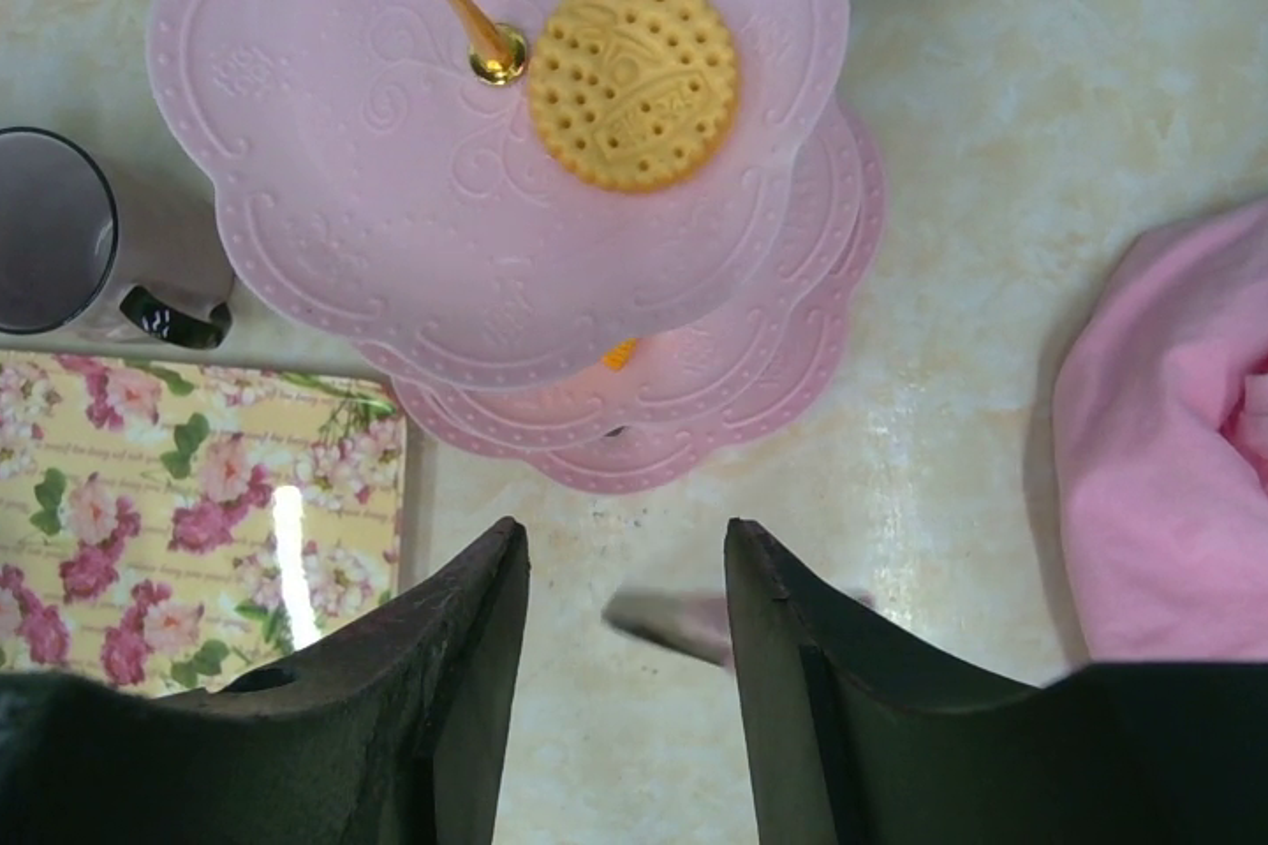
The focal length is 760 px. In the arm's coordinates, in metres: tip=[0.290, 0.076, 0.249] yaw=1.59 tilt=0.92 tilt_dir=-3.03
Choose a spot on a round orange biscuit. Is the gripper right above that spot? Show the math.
Round orange biscuit: pixel (631, 80)
Spot straight below the gripper: (692, 487)
Error right in the image ≈ -0.002 m
Error up in the image ≈ 0.098 m
Image right, in the arm's axes = (cos(yaw), sin(yaw)) = (cos(1.59), sin(1.59)) = (-0.019, 1.000)
Image up, in the arm's axes = (-sin(yaw), cos(yaw)) = (-1.000, -0.019)
Move = error right × image right + error up × image up = -0.002 × (-0.019, 1.000) + 0.098 × (-1.000, -0.019) = (-0.098, -0.004) m
Goal = tip + move = (0.290, 0.076) + (-0.098, -0.004) = (0.192, 0.072) m
Distance to move = √((-0.098)² + (-0.004)²) = 0.098 m
Lined up (within 0.02 m)? 0.098 ≥ 0.02, so no
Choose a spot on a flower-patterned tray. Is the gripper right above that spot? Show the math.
Flower-patterned tray: pixel (154, 509)
Spot straight below the gripper: (692, 487)
Error right in the image ≈ -0.289 m
Error up in the image ≈ -0.014 m
Image right, in the arm's axes = (cos(yaw), sin(yaw)) = (cos(1.59), sin(1.59)) = (-0.019, 1.000)
Image up, in the arm's axes = (-sin(yaw), cos(yaw)) = (-1.000, -0.019)
Move = error right × image right + error up × image up = -0.289 × (-0.019, 1.000) + (-0.014) × (-1.000, -0.019) = (0.019, -0.289) m
Goal = tip + move = (0.290, 0.076) + (0.019, -0.289) = (0.309, -0.213) m
Distance to move = √(0.019² + (-0.289)²) = 0.290 m
Lined up (within 0.02 m)? 0.290 ≥ 0.02, so no
